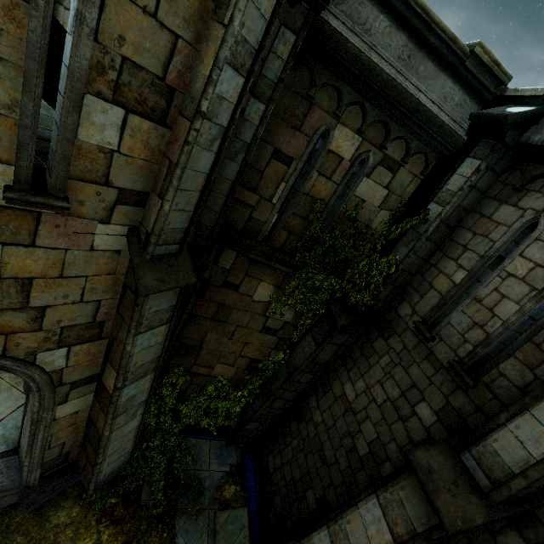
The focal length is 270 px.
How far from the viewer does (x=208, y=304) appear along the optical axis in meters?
6.23

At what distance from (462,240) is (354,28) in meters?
3.95

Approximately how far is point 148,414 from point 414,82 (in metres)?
9.26

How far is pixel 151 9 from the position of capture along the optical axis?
2496 millimetres

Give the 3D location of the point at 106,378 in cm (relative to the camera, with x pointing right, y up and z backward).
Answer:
(-293, -189, -482)

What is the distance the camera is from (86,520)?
5484mm

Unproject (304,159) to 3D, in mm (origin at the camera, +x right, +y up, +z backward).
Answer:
(609, 2096, -5062)

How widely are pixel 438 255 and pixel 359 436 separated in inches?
155

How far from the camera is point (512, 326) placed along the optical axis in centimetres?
400

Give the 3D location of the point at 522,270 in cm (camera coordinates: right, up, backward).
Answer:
(376, 2, -408)

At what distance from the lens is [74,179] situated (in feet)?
9.66

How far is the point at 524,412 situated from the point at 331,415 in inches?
149

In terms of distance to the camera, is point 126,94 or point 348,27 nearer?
point 126,94

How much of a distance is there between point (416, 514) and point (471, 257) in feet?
13.2

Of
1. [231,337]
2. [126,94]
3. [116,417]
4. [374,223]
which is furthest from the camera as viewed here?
[231,337]

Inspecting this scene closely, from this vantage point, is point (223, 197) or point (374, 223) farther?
point (374, 223)

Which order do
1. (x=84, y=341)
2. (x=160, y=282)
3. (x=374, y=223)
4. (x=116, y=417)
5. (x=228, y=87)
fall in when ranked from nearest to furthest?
(x=228, y=87) < (x=160, y=282) < (x=84, y=341) < (x=116, y=417) < (x=374, y=223)

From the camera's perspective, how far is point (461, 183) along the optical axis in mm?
4945

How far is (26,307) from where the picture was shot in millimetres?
3422

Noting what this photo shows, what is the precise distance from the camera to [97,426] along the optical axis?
5219 millimetres

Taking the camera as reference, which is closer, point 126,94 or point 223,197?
point 126,94

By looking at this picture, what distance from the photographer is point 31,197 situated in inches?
107

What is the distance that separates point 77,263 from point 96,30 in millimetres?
2523
